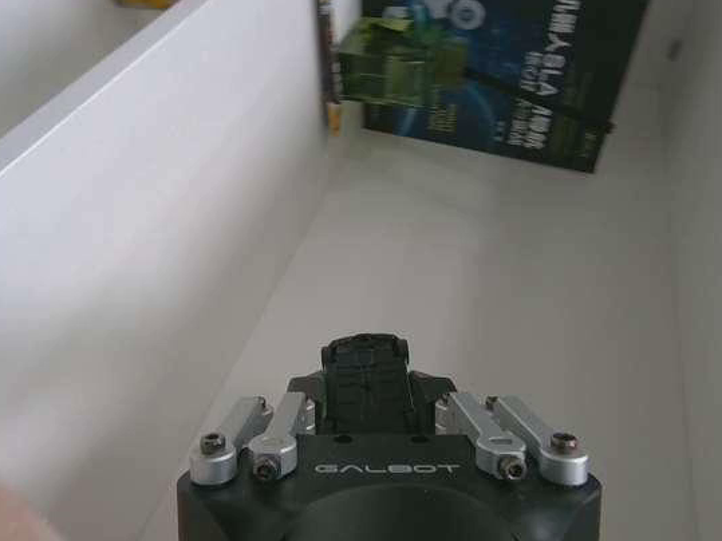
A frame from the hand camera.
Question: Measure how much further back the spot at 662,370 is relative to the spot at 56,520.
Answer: 13.2 centimetres

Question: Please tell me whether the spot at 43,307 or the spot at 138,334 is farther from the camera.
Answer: The spot at 138,334

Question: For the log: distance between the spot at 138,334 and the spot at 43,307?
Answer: 7.2 centimetres

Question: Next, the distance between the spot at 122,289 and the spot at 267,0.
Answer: 21.6 centimetres

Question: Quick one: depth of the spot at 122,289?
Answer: 26.6 centimetres

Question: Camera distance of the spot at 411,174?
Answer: 55.6 centimetres

